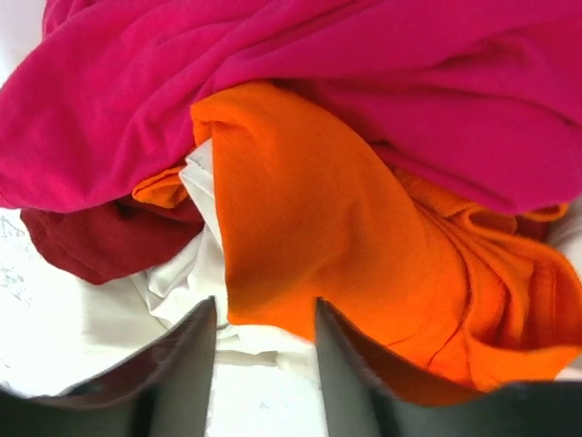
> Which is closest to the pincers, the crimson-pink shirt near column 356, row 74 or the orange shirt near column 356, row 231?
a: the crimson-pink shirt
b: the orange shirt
b: the orange shirt
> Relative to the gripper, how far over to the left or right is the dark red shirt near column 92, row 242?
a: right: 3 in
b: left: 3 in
b: left: 3 in
